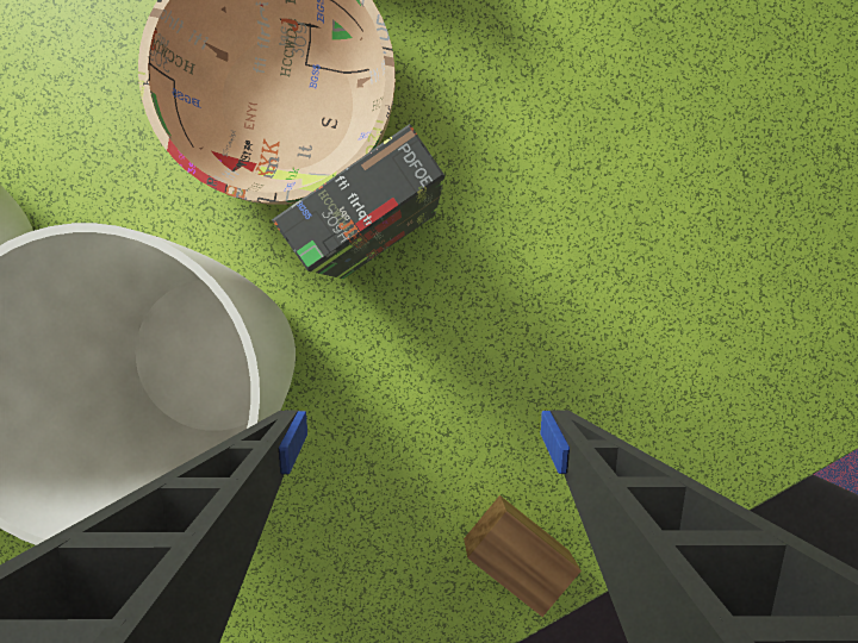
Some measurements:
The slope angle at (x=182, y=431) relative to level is 79°.
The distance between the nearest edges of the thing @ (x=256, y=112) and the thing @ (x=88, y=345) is 3 centimetres.
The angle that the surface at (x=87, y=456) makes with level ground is 83°.
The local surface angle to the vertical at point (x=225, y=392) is 90°.
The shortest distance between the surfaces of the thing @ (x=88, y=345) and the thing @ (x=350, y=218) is 2 centimetres.
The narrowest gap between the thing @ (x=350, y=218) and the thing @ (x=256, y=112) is 1 centimetre.
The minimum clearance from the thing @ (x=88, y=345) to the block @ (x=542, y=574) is 10 centimetres.
